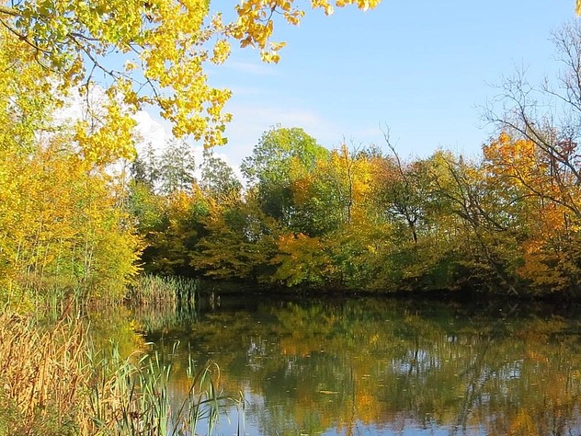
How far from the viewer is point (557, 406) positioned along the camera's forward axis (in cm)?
894

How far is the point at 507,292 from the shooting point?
2729 centimetres

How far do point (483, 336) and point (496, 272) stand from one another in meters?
10.9

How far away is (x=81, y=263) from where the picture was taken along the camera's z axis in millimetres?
23003

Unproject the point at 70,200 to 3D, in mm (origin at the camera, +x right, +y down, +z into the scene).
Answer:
(-6010, -400, 19005)

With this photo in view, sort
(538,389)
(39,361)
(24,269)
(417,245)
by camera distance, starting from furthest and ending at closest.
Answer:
1. (417,245)
2. (24,269)
3. (538,389)
4. (39,361)

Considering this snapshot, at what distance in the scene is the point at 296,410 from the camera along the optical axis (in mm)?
9133

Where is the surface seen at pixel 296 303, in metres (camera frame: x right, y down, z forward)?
(0.31, 4.08, 31.25)

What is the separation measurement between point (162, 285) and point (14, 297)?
17.1m

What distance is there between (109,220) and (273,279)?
14.7 m

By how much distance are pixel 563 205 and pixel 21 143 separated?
61.5 feet

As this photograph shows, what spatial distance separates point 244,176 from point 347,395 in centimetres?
3895

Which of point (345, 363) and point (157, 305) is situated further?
point (157, 305)

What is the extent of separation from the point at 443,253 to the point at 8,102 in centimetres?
2191

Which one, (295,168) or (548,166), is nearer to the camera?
(548,166)

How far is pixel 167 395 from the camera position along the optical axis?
5058 mm

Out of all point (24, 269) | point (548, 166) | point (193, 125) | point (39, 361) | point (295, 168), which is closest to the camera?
point (39, 361)

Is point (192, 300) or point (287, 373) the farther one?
point (192, 300)

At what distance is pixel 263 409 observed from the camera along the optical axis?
30.0 feet

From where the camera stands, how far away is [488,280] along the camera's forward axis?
2818 centimetres

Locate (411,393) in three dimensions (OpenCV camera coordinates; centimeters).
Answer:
(195, 282, 1031)

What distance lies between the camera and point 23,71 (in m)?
10.8

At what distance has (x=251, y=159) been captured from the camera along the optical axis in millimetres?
49497
